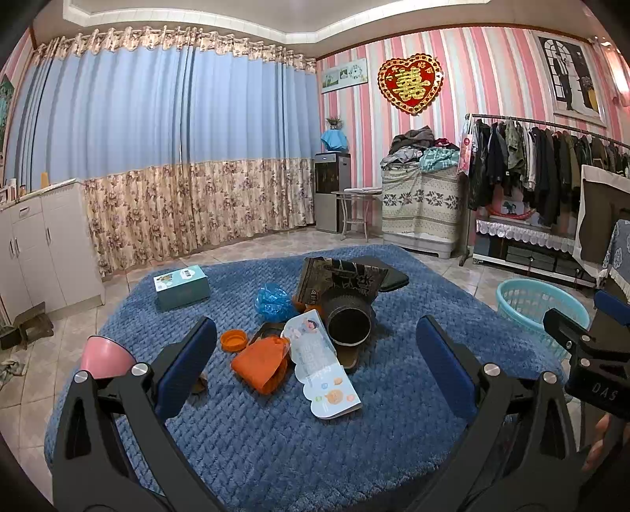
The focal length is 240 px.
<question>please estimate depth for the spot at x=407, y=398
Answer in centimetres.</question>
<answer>22.4cm from the camera.</answer>
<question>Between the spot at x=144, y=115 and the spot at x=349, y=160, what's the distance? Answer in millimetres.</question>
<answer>The distance is about 2536mm.</answer>
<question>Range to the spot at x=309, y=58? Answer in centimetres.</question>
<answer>About 282.5cm.</answer>
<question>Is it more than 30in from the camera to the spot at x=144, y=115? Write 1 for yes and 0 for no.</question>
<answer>1</answer>
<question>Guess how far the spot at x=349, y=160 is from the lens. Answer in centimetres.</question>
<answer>Maybe 305.3cm.</answer>
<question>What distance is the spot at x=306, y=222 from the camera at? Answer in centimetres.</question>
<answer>I'd estimate 340.2cm.</answer>
